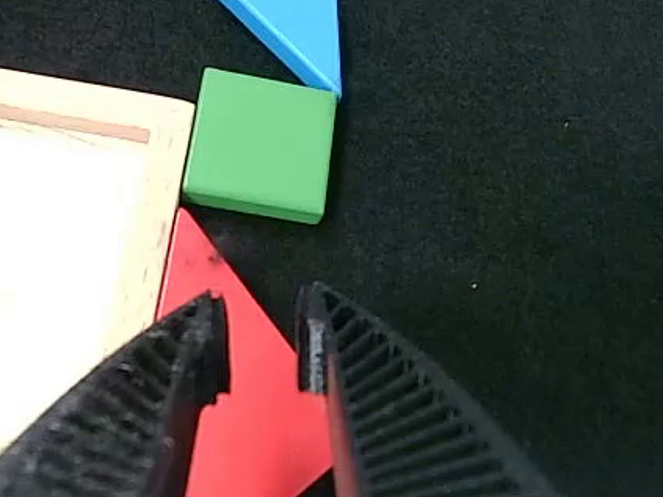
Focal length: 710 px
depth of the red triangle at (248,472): 15.7 cm
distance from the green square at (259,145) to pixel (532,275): 7.9 cm
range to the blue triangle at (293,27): 19.0 cm
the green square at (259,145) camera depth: 17.7 cm
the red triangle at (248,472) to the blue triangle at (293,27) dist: 11.4 cm
